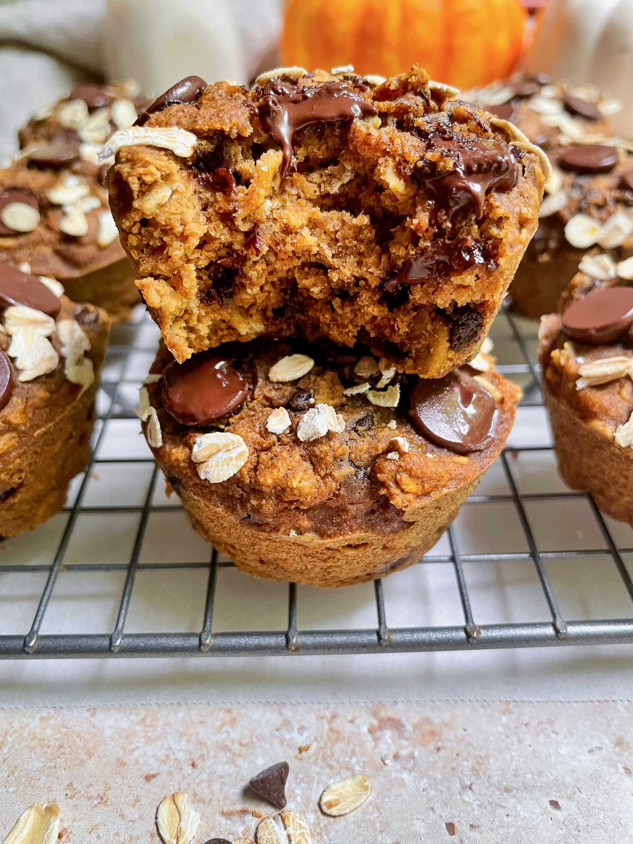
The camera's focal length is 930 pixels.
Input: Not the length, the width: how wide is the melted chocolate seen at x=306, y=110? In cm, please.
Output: 1.7 cm
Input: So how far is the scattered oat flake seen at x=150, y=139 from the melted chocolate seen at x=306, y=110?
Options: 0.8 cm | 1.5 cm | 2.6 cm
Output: 2.6 cm
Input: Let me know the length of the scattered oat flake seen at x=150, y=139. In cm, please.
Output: 1.5 cm
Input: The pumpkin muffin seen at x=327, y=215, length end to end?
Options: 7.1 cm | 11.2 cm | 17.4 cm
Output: 7.1 cm
